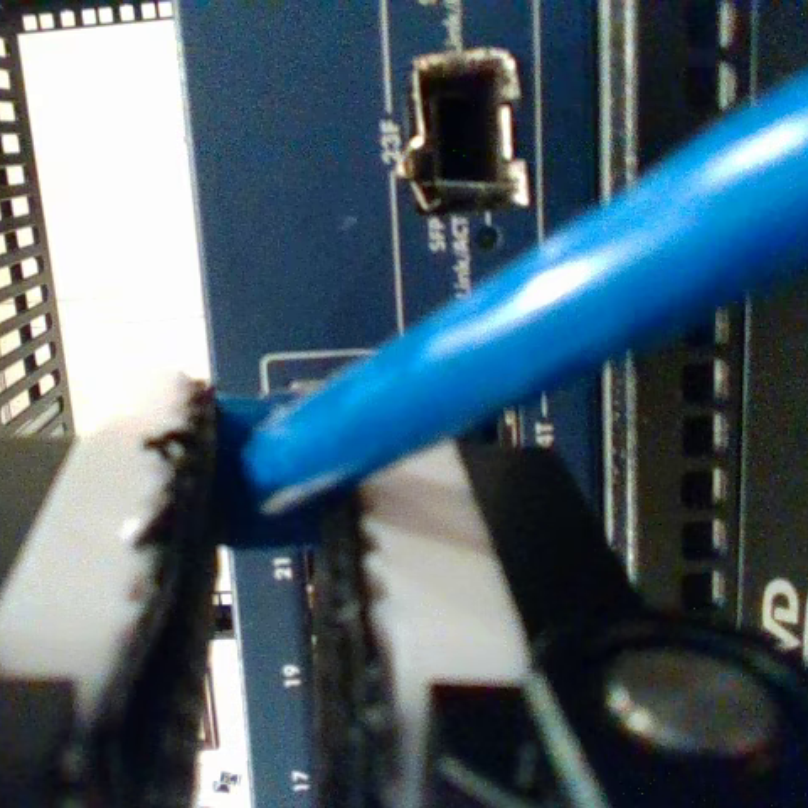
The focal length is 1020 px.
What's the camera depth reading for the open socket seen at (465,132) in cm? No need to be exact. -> 11
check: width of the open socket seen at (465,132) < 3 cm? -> Yes.
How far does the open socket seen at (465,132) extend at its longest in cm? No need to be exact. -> 2
